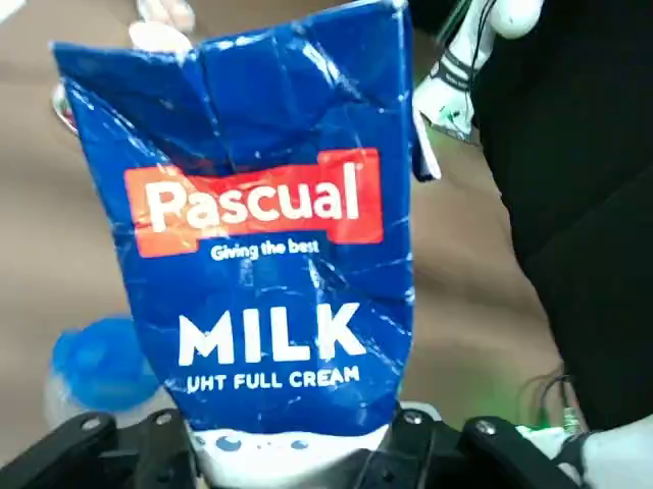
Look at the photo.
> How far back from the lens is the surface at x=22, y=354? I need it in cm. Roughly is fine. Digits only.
44
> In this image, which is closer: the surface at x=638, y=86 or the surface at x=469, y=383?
surface at x=469, y=383
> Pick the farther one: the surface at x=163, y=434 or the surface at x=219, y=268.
surface at x=163, y=434
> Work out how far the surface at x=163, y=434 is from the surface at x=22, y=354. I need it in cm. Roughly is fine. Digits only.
46
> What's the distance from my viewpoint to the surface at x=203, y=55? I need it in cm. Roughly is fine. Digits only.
6
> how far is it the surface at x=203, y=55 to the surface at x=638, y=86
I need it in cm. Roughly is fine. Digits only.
105
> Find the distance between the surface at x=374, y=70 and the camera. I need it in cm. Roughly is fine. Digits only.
7
